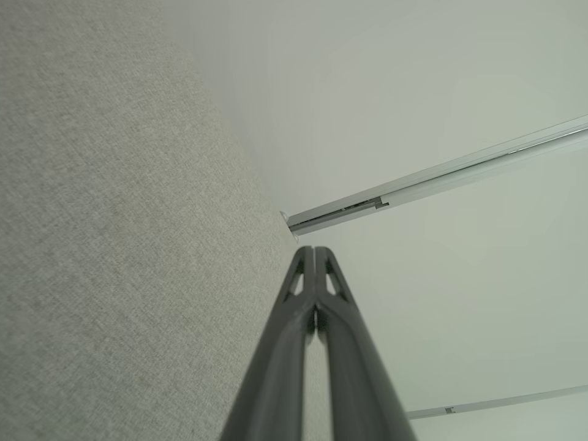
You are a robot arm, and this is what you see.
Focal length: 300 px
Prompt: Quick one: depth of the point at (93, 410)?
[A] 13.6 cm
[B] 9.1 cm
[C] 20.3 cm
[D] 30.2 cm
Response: [A] 13.6 cm

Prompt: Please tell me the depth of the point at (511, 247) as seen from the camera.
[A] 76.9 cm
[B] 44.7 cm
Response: [A] 76.9 cm

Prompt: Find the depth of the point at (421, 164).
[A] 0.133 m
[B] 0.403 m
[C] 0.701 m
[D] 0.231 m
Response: [C] 0.701 m

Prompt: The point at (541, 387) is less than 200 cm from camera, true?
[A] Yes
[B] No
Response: [A] Yes

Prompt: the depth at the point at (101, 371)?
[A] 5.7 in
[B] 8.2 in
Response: [A] 5.7 in

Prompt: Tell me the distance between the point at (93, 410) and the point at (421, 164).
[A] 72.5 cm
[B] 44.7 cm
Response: [A] 72.5 cm

